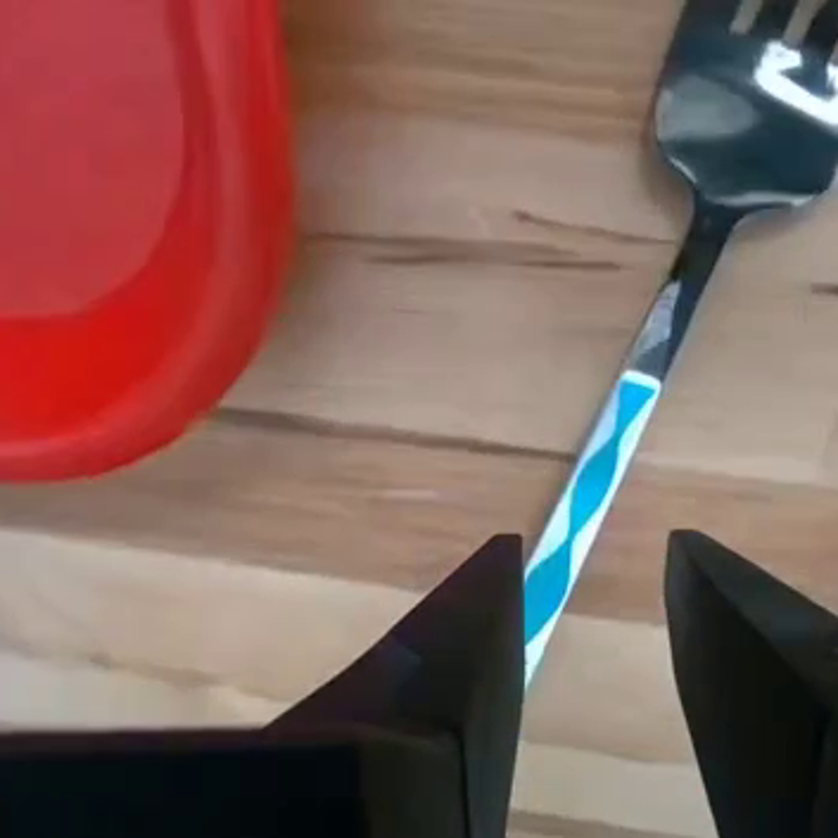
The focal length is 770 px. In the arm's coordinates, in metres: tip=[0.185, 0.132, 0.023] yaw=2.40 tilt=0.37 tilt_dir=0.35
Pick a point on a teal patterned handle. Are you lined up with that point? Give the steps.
Teal patterned handle: pixel (604, 464)
Going straight down, the gripper lands at: (616, 420)
Offset right in the picture ≈ -0.001 m
Offset up in the picture ≈ -0.009 m
Picture right, in the arm's axes = (cos(yaw), sin(yaw)) = (cos(2.40), sin(2.40)) = (-0.737, 0.675)
Picture up, in the arm's axes = (-sin(yaw), cos(yaw)) = (-0.675, -0.737)
Move = offset right × picture right + offset up × picture up = -0.001 × (-0.737, 0.675) + (-0.009) × (-0.675, -0.737) = (0.007, 0.006) m
Target = tip + move = (0.185, 0.132) + (0.007, 0.006) = (0.192, 0.138) m
Distance to move = √(0.007² + 0.006²) = 0.009 m
Lined up (within 0.02 m)? 0.009 < 0.02, so yes
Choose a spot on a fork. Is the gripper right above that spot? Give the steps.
Fork: pixel (782, 67)
Going straight down, the gripper lands at: (616, 420)
Offset right in the picture ≈ 0.017 m
Offset up in the picture ≈ 0.057 m
Picture right, in the arm's axes = (cos(yaw), sin(yaw)) = (cos(2.40), sin(2.40)) = (-0.737, 0.675)
Picture up, in the arm's axes = (-sin(yaw), cos(yaw)) = (-0.675, -0.737)
Move = offset right × picture right + offset up × picture up = 0.017 × (-0.737, 0.675) + 0.057 × (-0.675, -0.737) = (-0.051, -0.031) m
Target = tip + move = (0.185, 0.132) + (-0.051, -0.031) = (0.134, 0.101) m
Distance to move = √((-0.051)² + (-0.031)²) = 0.060 m
Lined up (within 0.02 m)? 0.060 ≥ 0.02, so no
